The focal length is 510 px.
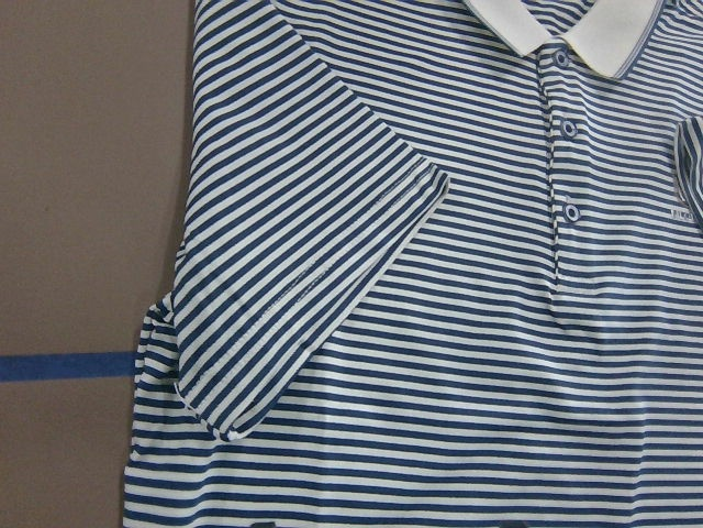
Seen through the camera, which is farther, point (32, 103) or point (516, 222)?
point (516, 222)

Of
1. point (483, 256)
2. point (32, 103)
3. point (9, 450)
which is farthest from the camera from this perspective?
point (483, 256)

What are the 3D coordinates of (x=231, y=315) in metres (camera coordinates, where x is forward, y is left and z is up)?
(0.217, 0.051, -0.020)

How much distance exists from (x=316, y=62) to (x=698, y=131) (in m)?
0.242

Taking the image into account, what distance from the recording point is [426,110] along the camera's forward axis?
0.280 m

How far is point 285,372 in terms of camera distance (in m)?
0.220

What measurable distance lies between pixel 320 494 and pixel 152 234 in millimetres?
135

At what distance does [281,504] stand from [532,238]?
0.185m

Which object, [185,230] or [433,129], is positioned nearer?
[185,230]

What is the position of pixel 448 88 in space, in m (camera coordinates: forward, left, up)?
(0.288, -0.054, 0.101)

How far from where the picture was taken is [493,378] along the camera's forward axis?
254 mm

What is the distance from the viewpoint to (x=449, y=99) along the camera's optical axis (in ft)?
0.940

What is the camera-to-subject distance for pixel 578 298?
280mm

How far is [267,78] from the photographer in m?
0.254

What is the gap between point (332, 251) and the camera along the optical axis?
0.242 m

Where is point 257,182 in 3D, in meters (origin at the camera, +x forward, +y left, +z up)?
(0.239, 0.044, 0.040)

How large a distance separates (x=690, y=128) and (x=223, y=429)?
327 mm

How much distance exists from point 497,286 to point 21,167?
0.229m

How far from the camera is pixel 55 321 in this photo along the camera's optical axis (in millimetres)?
208

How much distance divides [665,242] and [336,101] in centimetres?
21.4

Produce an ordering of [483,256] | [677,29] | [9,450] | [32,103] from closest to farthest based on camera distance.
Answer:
[9,450] < [32,103] < [483,256] < [677,29]

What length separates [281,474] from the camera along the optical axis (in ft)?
0.710
